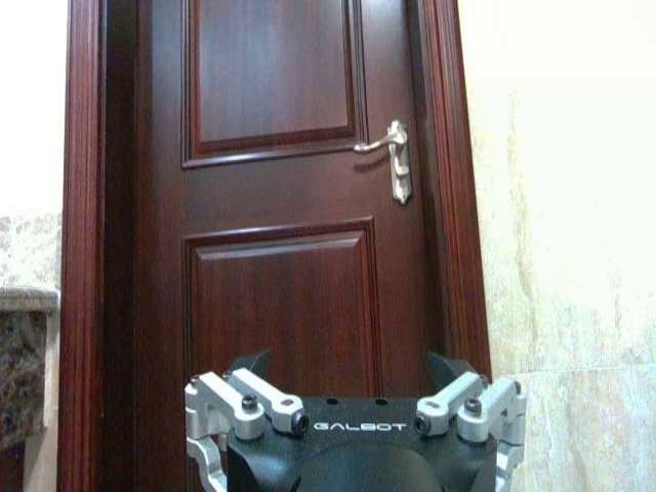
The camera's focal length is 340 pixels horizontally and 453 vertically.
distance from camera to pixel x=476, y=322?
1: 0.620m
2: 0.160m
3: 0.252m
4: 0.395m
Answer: 1
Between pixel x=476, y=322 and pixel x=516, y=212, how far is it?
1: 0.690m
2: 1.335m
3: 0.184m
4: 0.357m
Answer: 3
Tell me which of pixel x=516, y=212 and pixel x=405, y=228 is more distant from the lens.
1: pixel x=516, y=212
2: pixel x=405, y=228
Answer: 2
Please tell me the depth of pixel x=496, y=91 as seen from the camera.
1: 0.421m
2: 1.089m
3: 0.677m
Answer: 3
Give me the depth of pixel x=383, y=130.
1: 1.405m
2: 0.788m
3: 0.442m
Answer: 2
